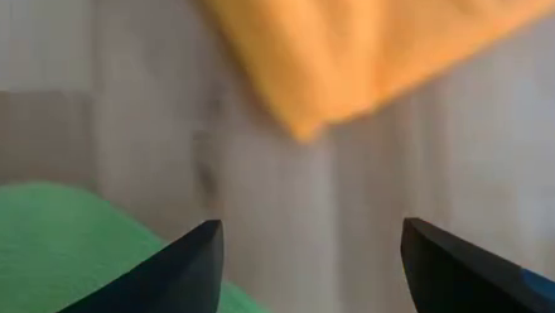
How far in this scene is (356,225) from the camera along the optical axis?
169 mm

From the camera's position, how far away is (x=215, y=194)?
15.9 centimetres

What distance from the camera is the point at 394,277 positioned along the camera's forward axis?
0.557ft

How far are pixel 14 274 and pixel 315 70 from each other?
0.398ft

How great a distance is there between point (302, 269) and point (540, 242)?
0.11m

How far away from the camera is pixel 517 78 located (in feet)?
0.64

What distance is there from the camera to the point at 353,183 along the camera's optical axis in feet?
0.56

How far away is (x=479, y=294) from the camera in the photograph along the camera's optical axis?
0.07 metres

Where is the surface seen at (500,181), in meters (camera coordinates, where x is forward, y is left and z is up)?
(0.186, -0.102, -0.011)

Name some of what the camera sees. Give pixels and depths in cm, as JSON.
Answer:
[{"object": "green cloth", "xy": [6, 259], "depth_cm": 12.2}]

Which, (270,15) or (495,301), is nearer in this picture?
(495,301)

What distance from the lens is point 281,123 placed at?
0.551ft

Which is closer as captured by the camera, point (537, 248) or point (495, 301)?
point (495, 301)

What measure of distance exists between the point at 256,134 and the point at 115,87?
0.187 ft

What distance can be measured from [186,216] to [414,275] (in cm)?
9.0

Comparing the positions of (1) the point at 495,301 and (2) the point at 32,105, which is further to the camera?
(2) the point at 32,105

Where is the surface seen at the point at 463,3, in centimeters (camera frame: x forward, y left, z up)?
(17.7, -8.0, 6.6)

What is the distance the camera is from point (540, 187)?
0.621ft
